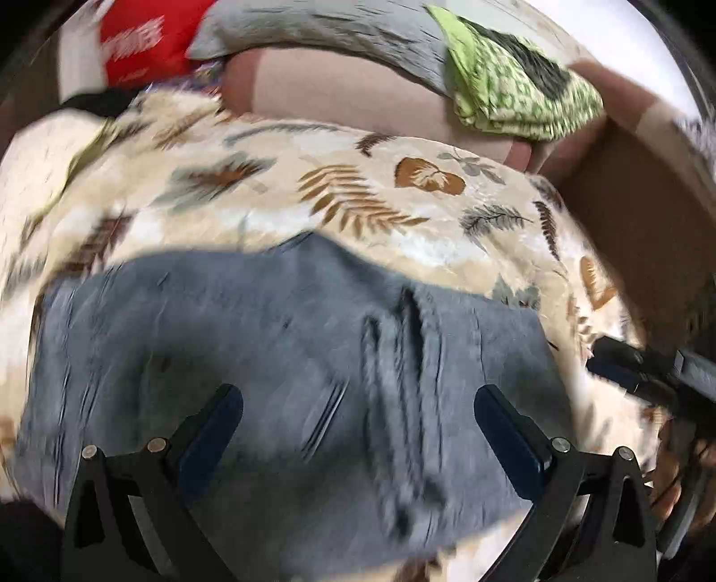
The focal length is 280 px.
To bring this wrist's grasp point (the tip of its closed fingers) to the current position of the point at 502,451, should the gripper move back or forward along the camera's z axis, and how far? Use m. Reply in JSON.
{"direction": "back", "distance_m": 0.055}

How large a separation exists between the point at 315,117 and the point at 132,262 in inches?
20.46

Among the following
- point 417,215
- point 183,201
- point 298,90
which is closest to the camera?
point 183,201

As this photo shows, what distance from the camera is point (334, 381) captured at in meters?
0.171

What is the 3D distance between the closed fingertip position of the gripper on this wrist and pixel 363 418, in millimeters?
46

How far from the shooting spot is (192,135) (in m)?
0.346

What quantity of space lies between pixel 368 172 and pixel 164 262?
0.305 metres

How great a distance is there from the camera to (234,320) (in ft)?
0.527

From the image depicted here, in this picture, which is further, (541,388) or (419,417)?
(541,388)

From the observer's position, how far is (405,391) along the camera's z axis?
0.569 feet

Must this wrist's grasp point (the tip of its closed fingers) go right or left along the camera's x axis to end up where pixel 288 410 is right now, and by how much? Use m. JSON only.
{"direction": "left", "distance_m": 0.040}

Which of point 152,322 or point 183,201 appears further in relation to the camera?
point 183,201

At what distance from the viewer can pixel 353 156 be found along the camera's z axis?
381 millimetres

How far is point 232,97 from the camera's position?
1.403 ft

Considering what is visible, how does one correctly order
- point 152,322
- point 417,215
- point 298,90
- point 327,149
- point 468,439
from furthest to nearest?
point 298,90 > point 327,149 > point 417,215 > point 468,439 > point 152,322

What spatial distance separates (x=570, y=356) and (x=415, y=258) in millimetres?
217

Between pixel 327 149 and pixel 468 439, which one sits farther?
pixel 327 149

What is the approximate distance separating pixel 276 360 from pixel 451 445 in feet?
0.416

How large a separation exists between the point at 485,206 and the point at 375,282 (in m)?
0.293

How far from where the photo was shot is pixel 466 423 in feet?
0.555

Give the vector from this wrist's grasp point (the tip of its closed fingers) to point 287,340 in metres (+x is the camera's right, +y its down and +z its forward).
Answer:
(-0.045, -0.013, 0.044)

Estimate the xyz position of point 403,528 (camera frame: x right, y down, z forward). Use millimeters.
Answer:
(28, 130, 121)

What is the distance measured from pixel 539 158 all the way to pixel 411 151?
17.66 inches

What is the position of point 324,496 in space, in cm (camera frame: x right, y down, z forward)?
(-1.8, 10.6, 12.7)

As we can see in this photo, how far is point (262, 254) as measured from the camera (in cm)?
19.8

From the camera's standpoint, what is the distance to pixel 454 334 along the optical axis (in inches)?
8.02

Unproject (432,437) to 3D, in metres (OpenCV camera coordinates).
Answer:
(0.049, 0.084, 0.159)
